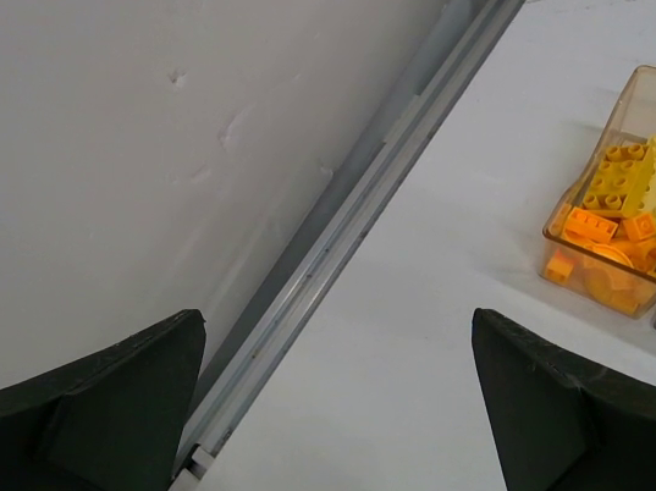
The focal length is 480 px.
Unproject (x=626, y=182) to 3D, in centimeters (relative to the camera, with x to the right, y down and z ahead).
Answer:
(20.9, -4.4, 32.5)

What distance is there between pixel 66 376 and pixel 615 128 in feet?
1.299

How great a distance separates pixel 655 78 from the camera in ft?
1.089

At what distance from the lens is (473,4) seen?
2.173 feet

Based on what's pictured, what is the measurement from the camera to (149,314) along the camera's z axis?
362 millimetres

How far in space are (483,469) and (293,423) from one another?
13.4 cm

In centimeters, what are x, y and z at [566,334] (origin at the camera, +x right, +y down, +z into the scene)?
(16.5, 6.1, 31.9)

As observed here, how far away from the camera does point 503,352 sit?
0.368 feet

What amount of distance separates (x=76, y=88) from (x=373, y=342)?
24.5 cm

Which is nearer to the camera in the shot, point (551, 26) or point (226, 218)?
point (226, 218)

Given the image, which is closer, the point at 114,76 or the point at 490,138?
the point at 114,76

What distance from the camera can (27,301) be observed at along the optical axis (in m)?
0.276

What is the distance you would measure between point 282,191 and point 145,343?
340 mm

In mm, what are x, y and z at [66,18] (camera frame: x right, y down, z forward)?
(-124, -108, 237)

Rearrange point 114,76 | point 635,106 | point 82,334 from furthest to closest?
point 635,106, point 82,334, point 114,76

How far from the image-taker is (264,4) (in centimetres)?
33.8

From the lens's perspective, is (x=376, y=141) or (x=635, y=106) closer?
(x=635, y=106)

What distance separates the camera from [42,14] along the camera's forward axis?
22.8 centimetres

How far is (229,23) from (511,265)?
26.0cm

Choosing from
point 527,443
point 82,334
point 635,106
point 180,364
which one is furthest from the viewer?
point 635,106

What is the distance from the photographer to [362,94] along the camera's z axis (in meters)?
0.504

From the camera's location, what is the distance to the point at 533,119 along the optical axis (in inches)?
16.35

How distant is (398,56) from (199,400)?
417mm
